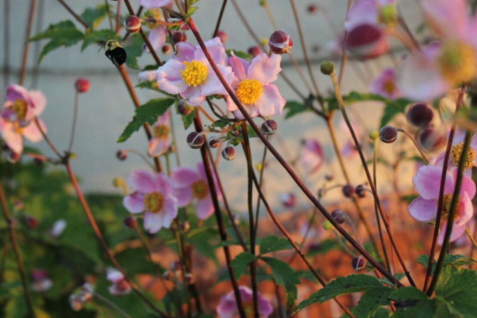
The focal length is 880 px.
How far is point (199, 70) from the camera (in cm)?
58.5
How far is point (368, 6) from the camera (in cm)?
44.3
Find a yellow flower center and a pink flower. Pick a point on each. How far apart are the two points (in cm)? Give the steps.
Yellow flower center: pixel (457, 63), depth ≈ 40.0 cm
Pink flower: pixel (457, 42), depth ≈ 40.3 cm
Difference across the image ≈ 1.0 cm
Depth difference = 40.3 - 40.0 = 0.3 cm
Total distance = √(difference across the image² + depth difference²) = √(1.0² + 0.3²) = 1.0 cm
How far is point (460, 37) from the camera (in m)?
0.401
